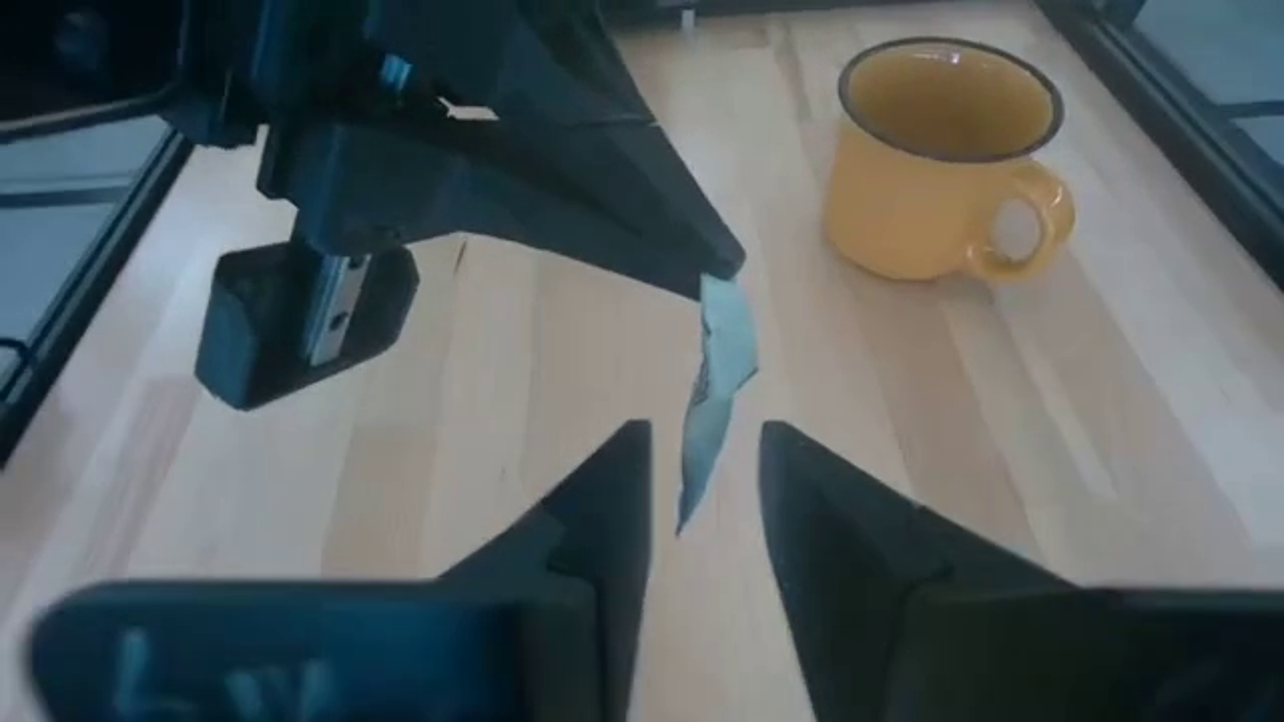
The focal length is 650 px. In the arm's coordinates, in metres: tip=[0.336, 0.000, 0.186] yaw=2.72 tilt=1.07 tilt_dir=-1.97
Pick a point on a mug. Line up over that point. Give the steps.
Mug: at (951, 107)
Spot straight below the gripper: below the image
Error right in the image ≈ 0.159 m
Error up in the image ≈ 0.287 m
Image right, in the arm's axes = (cos(yaw), sin(yaw)) = (cos(2.72), sin(2.72)) = (-0.912, 0.409)
Image up, in the arm's axes = (-sin(yaw), cos(yaw)) = (-0.409, -0.912)
Move = error right × image right + error up × image up = 0.159 × (-0.912, 0.409) + 0.287 × (-0.409, -0.912) = (-0.262, -0.197) m
New position = tip + move = (0.336, 0.000) + (-0.262, -0.197) = (0.074, -0.197) m
Length of the move = √((-0.262)² + (-0.197)²) = 0.328 m
Already lined up (within 0.02 m)? 0.328 ≥ 0.02, so no
